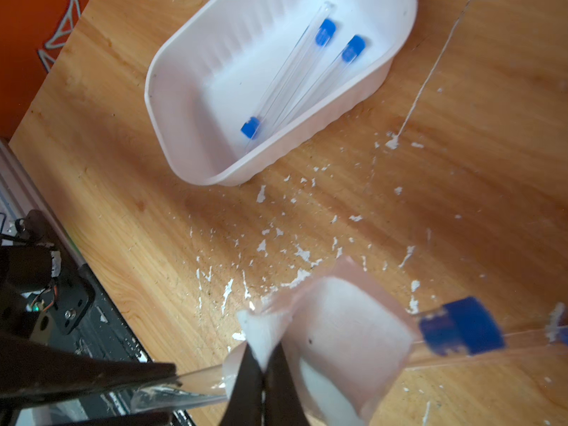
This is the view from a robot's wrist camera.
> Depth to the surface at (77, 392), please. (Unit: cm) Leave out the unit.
9.5
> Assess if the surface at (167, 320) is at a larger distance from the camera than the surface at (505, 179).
yes
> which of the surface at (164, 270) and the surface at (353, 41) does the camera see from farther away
surface at (164, 270)
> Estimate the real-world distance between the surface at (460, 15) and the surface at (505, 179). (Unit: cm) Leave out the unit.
15.2
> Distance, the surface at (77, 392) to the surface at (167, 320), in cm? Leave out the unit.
20.2
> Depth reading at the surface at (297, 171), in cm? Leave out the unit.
26.2
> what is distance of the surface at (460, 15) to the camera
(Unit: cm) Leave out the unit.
23.8
